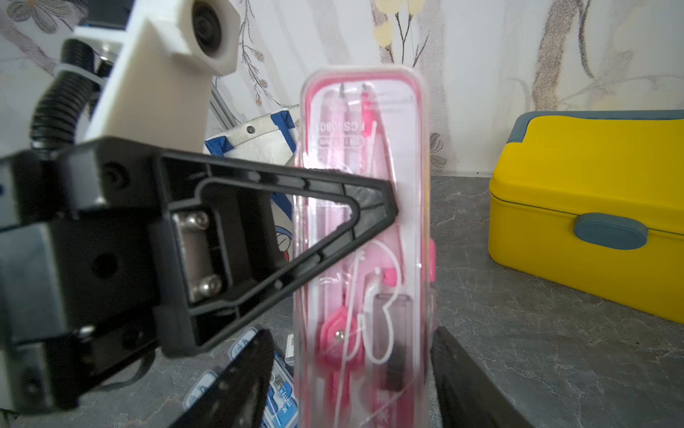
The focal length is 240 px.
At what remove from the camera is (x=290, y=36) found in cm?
53.1

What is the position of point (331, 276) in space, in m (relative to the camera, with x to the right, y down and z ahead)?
(-0.006, 0.024, 0.090)

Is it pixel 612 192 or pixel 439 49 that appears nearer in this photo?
pixel 612 192

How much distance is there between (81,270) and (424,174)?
10.6 centimetres

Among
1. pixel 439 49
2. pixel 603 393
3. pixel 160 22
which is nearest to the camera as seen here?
pixel 160 22

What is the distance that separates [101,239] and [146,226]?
1.2 centimetres

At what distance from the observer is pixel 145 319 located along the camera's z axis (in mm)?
80

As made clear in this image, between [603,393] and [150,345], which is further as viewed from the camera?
[603,393]

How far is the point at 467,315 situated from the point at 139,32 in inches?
15.16

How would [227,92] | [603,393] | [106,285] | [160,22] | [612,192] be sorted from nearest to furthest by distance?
1. [106,285]
2. [160,22]
3. [612,192]
4. [603,393]
5. [227,92]

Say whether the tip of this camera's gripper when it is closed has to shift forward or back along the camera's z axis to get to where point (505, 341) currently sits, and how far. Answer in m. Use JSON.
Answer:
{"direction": "forward", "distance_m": 0.193}

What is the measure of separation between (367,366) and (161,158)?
0.320ft

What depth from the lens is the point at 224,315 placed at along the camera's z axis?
0.275ft

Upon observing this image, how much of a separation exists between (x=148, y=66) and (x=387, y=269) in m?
0.12

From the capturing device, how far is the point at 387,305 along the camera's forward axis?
0.285ft

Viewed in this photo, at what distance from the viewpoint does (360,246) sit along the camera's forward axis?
8.8 centimetres

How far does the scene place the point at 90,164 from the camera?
0.07 metres

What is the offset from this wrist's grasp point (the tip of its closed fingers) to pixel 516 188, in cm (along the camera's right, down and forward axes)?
(18.0, -7.0, 16.2)

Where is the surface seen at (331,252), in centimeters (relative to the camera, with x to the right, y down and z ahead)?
(-0.5, 1.4, 8.5)

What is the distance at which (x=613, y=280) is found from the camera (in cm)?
25.5

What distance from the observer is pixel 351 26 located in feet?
1.51

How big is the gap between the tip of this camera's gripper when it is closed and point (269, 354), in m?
0.03

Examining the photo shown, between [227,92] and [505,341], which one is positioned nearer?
[505,341]

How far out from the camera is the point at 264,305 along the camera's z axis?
0.274ft

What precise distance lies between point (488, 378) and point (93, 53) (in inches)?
7.22

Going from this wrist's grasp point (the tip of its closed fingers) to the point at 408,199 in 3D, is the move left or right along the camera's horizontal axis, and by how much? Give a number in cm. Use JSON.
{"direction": "right", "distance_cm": 2.1}

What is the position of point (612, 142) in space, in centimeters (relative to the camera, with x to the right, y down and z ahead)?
(27.6, -6.3, 24.9)
